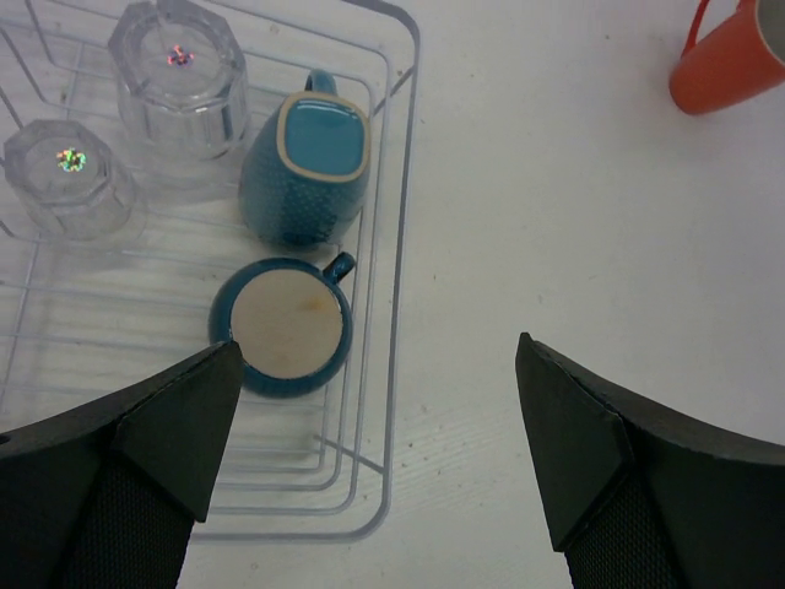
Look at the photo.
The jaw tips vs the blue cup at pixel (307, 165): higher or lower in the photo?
lower
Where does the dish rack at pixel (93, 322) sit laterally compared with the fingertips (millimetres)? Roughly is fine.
192 left
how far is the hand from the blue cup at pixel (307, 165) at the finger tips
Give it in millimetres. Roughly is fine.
142
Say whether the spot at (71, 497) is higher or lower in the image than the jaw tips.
lower
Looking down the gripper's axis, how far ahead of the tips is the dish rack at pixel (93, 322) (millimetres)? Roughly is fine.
116
